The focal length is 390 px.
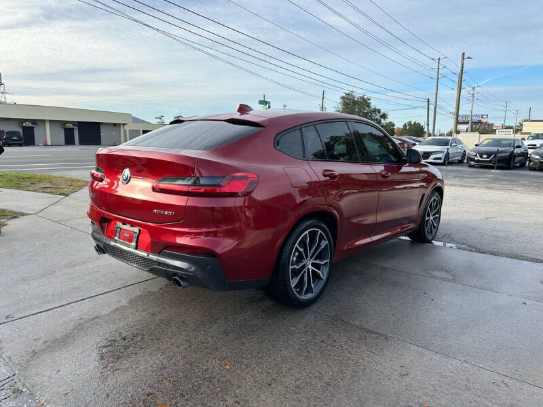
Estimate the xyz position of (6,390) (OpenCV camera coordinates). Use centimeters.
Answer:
(-156, 110, 231)

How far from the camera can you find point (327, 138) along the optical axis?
371 cm

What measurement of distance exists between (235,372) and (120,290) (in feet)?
5.67

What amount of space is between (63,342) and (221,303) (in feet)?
4.17

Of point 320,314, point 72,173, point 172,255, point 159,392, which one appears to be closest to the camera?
point 159,392

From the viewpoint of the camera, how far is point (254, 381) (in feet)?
8.00

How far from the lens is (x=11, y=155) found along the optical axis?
23.0 m

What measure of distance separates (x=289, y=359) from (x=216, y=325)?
2.38ft

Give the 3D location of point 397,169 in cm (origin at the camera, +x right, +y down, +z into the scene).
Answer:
(147, -40, 456)

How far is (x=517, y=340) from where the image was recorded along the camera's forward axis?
298 centimetres

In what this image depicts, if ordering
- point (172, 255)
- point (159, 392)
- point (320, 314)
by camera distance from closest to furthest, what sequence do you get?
point (159, 392) → point (172, 255) → point (320, 314)

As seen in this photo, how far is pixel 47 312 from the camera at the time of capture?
3.27m

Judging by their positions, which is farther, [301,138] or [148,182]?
[301,138]

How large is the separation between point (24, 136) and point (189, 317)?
5886 centimetres

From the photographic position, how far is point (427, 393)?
7.74 feet

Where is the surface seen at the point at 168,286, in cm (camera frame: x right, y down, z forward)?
(-101, 82, 386)

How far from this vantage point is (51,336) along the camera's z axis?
2895 mm

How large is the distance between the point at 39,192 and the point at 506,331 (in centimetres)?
920

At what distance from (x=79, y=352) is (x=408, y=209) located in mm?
3859

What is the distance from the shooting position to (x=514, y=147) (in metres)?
19.9

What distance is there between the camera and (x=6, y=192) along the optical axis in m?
8.55

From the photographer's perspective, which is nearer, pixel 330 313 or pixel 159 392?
pixel 159 392
